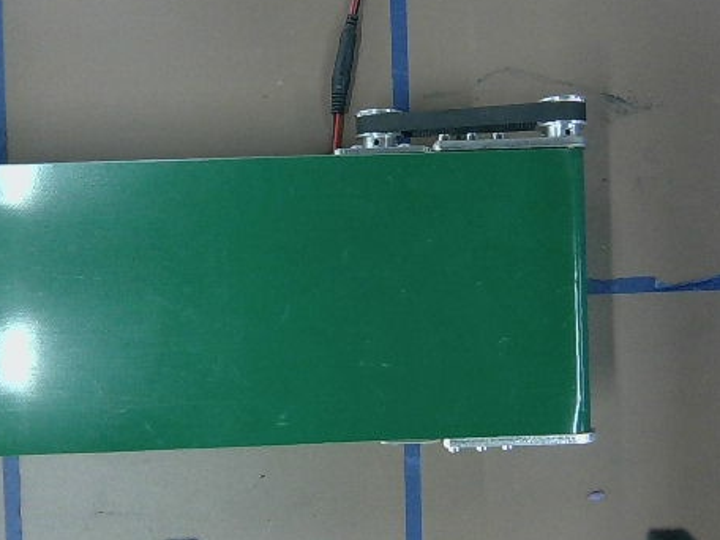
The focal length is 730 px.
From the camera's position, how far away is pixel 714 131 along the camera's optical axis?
17.67 inches

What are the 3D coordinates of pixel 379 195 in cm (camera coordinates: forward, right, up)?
(38.3, 1.0, 3.9)

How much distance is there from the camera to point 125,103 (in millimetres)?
441

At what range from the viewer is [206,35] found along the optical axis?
0.44 m

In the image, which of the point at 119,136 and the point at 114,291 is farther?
the point at 119,136

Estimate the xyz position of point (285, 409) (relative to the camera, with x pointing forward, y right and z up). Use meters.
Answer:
(0.384, -0.039, -0.074)

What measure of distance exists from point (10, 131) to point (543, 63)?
12.80 inches

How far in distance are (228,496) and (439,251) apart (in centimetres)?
20.2

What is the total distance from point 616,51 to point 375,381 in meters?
0.25

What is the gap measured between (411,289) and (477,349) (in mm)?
47

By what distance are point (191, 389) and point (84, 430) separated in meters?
0.06

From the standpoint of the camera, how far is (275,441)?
384 millimetres

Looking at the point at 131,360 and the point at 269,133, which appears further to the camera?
the point at 269,133

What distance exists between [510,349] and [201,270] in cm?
16.8

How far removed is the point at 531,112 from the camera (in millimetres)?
382

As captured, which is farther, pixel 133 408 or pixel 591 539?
pixel 591 539

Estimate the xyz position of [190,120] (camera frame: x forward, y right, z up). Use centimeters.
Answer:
(44.2, -10.2, 9.0)

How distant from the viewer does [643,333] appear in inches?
17.72

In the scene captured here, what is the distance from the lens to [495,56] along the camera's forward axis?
445 mm

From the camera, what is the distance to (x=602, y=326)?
17.69 inches

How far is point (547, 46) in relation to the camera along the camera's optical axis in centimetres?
44.6
